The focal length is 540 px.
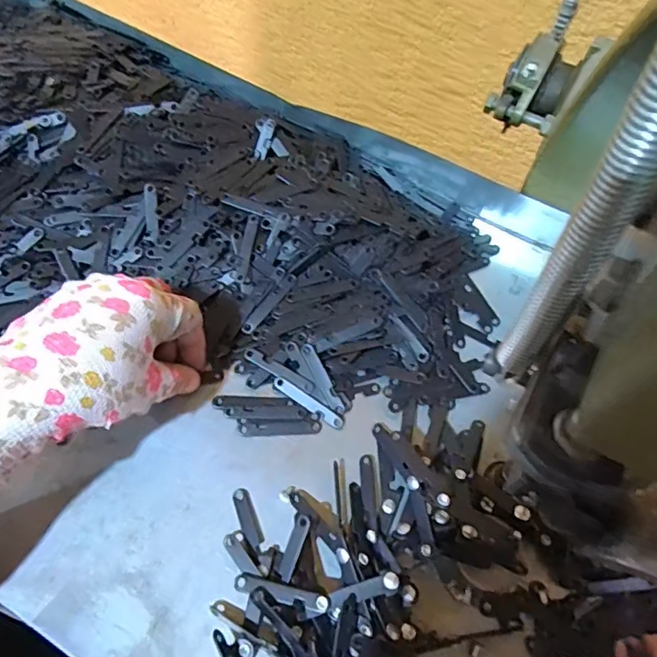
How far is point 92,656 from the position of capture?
0.276 m

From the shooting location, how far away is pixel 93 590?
292 millimetres

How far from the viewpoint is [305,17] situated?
1000 millimetres

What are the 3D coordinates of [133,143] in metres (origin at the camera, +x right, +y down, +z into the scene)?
(-0.146, -0.139, 0.408)

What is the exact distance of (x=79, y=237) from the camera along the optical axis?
39.1cm

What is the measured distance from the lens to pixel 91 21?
0.499 m

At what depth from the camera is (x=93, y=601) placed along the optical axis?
0.289 m

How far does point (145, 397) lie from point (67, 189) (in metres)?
0.205

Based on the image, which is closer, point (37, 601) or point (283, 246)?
point (37, 601)

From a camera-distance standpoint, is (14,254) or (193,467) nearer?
(193,467)

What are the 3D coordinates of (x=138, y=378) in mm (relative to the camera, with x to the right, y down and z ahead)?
(-97, 26, 277)

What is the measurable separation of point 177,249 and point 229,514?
18.5 centimetres

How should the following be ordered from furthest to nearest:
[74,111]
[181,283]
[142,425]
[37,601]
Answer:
[74,111], [181,283], [142,425], [37,601]

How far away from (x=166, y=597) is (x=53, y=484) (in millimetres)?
95

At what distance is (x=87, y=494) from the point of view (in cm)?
31.7

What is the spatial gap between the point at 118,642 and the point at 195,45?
151.0cm

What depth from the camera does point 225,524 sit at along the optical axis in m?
0.313

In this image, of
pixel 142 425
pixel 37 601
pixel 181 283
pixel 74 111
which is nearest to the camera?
pixel 37 601

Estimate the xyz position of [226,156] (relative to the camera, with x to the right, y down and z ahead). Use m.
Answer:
(-0.077, -0.129, 0.410)

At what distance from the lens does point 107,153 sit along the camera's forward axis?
0.406m

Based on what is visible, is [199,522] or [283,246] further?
[283,246]

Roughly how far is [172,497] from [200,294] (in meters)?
0.133

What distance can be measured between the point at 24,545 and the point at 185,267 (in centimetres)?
19.3
